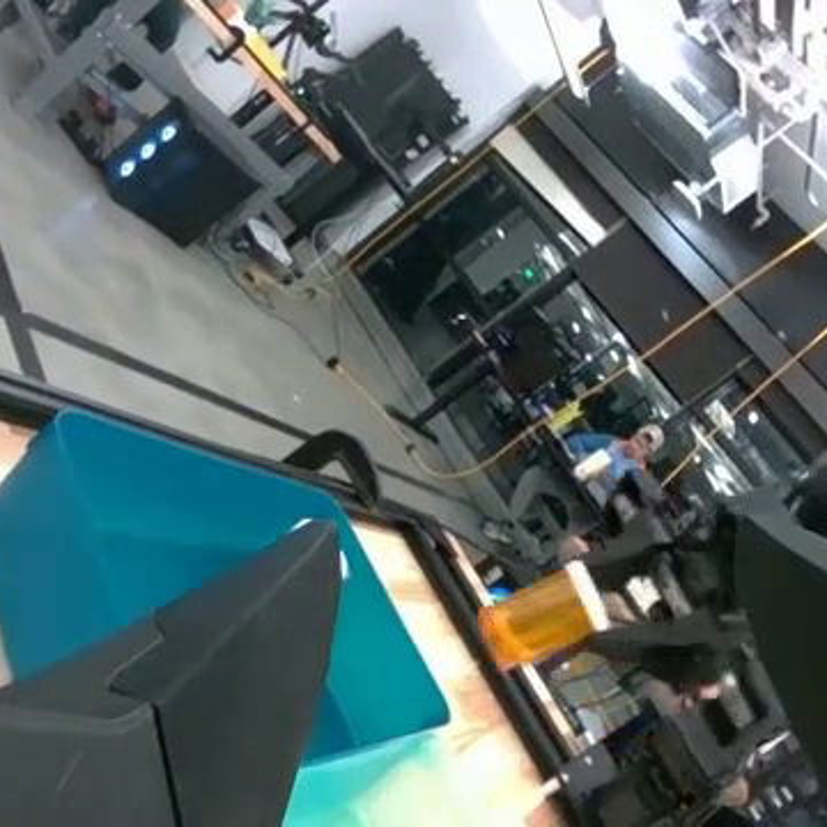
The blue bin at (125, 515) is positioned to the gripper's left.
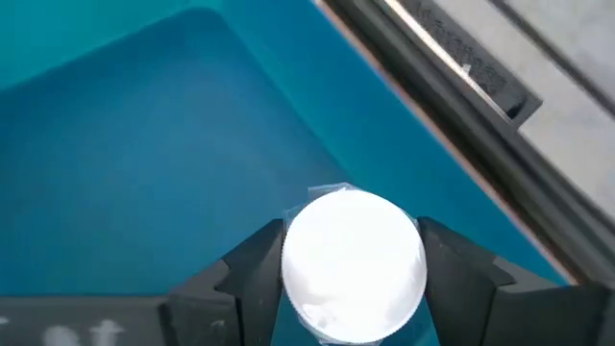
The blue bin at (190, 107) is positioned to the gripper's left.
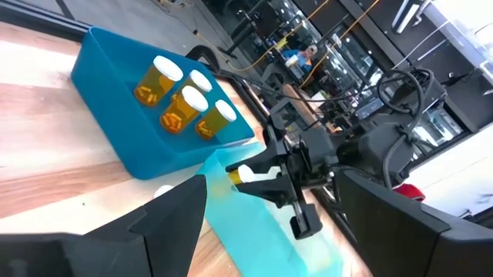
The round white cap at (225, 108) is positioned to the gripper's left.
